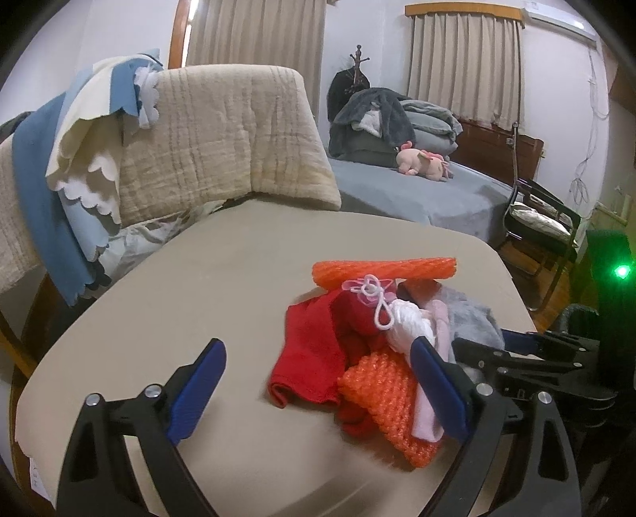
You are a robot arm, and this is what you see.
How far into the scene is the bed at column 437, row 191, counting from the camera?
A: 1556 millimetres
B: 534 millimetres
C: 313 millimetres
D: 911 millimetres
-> D
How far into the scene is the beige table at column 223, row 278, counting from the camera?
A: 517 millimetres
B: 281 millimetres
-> B
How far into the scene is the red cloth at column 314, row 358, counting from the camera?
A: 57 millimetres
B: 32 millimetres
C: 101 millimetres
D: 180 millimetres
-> D
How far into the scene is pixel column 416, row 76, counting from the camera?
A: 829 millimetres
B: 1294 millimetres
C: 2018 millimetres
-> C
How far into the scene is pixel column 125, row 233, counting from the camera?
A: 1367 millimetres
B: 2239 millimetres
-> A
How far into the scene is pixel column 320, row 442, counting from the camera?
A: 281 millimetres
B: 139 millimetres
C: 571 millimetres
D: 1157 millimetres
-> B
